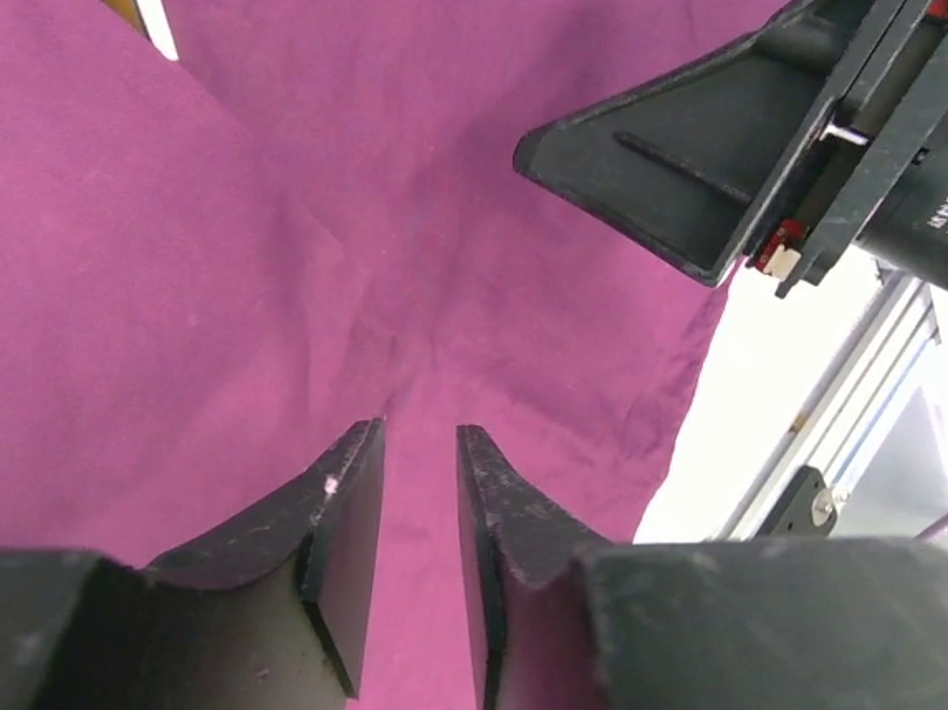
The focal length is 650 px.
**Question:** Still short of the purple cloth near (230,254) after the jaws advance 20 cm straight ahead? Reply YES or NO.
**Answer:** NO

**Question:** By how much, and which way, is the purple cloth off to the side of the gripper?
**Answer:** 7.0 cm to the left, roughly.

